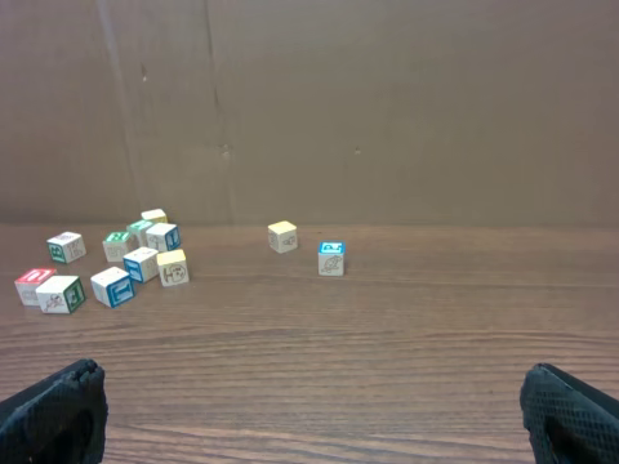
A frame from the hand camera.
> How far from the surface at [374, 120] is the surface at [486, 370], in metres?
0.355 m
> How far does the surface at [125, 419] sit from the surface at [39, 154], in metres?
0.512 m
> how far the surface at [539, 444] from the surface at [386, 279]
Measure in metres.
0.400 m
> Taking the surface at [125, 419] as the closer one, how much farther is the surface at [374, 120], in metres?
0.249 m
